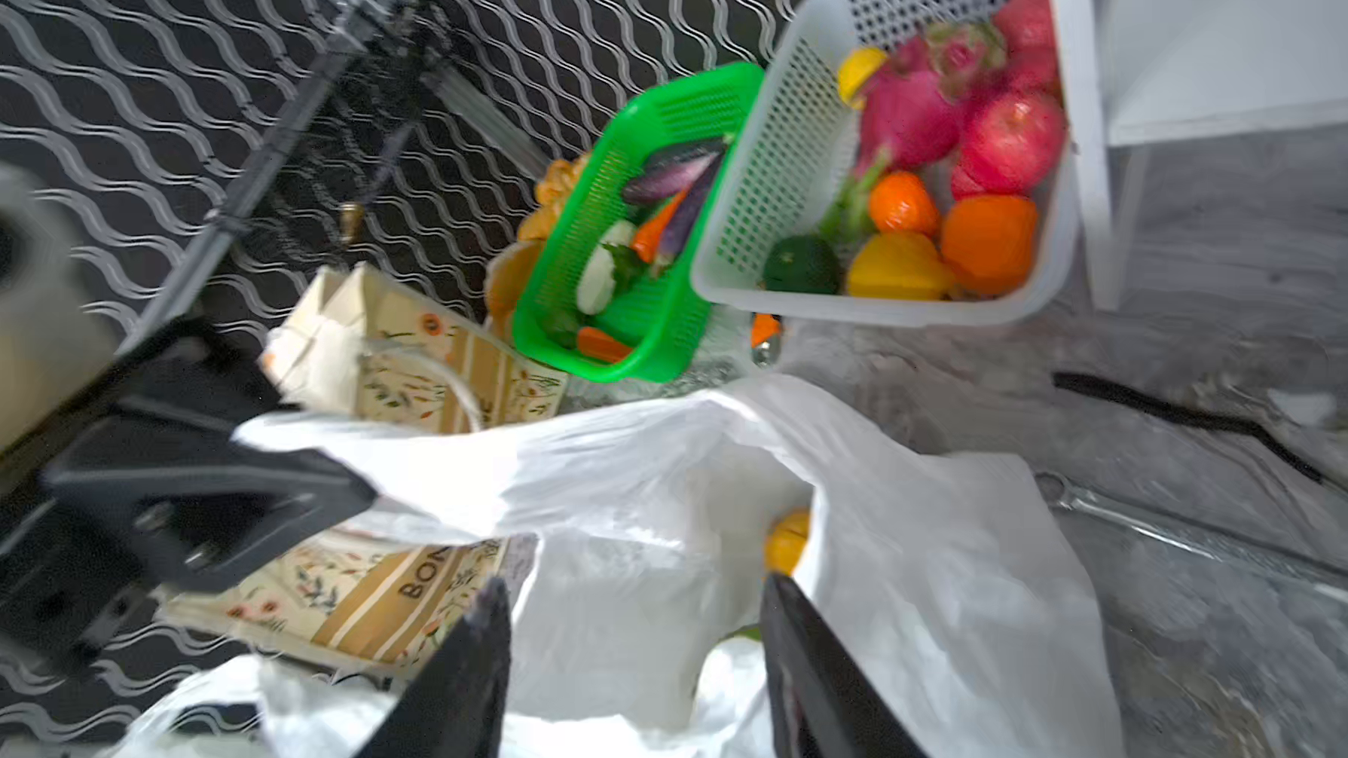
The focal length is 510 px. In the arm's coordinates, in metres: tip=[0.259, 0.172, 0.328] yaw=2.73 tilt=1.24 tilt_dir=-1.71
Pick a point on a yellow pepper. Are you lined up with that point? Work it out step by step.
Yellow pepper: at (900, 268)
Spot straight below the gripper: (976, 698)
Error right in the picture ~ 0.055 m (measured parallel to the ground, though from here the point appears left of the landing spot)
Error up in the picture ~ 0.226 m
Picture right, in the arm's axes = (cos(yaw), sin(yaw)) = (cos(2.73), sin(2.73)) = (-0.916, 0.400)
Picture up, in the arm's axes = (-sin(yaw), cos(yaw)) = (-0.400, -0.916)
Move = error right * picture right + error up * picture up = 0.055 * (-0.916, 0.400) + 0.226 * (-0.400, -0.916) = (-0.141, -0.185) m
Target = tip + move = (0.259, 0.172) + (-0.141, -0.185) = (0.118, -0.013) m
Length of the move = sqrt((-0.141)**2 + (-0.185)**2) = 0.233 m
Lined up (within 0.02 m)? 0.233 >= 0.02, so no
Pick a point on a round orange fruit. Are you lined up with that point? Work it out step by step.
Round orange fruit: at (900, 203)
Spot straight below the gripper: (976, 698)
Error right in the picture ~ 0.073 m (measured parallel to the ground, though from here the point appears left of the landing spot)
Error up in the picture ~ 0.290 m
Picture right, in the arm's axes = (cos(yaw), sin(yaw)) = (cos(2.73), sin(2.73)) = (-0.916, 0.400)
Picture up, in the arm's axes = (-sin(yaw), cos(yaw)) = (-0.400, -0.916)
Move = error right * picture right + error up * picture up = 0.073 * (-0.916, 0.400) + 0.290 * (-0.400, -0.916) = (-0.183, -0.236) m
Target = tip + move = (0.259, 0.172) + (-0.183, -0.236) = (0.076, -0.064) m
Length of the move = sqrt((-0.183)**2 + (-0.236)**2) = 0.299 m
Lined up (within 0.02 m)? 0.299 >= 0.02, so no
